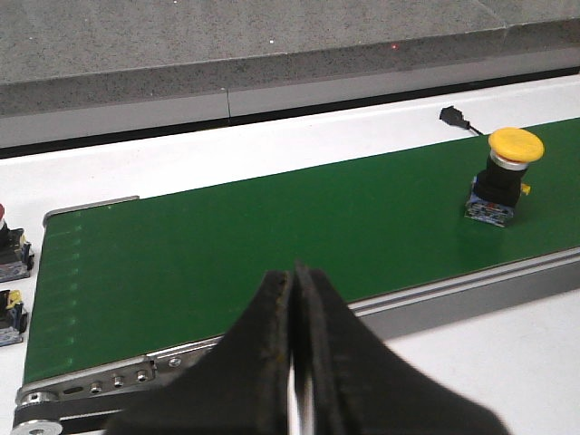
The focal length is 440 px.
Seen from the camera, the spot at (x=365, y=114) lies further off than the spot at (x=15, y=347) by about 9 inches.
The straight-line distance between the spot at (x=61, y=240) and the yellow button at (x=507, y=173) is 14 inches.
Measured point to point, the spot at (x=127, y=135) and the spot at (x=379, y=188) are 13 inches apart.
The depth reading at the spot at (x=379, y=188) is 16 inches.
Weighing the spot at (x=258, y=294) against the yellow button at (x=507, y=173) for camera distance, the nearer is the spot at (x=258, y=294).
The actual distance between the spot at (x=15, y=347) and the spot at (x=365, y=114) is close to 18 inches.
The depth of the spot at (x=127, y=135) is 22 inches.
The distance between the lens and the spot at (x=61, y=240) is 14 inches.
